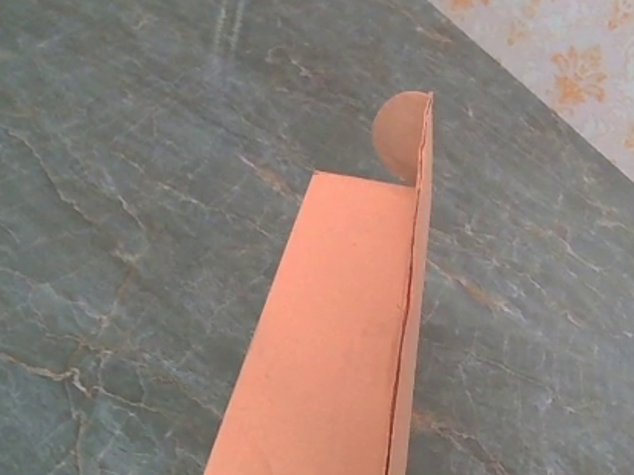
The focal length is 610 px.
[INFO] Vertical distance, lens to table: 234 mm
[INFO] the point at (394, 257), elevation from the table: 109 mm
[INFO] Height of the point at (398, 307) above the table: 110 mm
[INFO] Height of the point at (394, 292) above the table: 109 mm
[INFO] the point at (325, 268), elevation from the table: 102 mm
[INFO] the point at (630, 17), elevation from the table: 96 mm
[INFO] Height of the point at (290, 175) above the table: 0 mm
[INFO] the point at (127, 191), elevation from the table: 0 mm
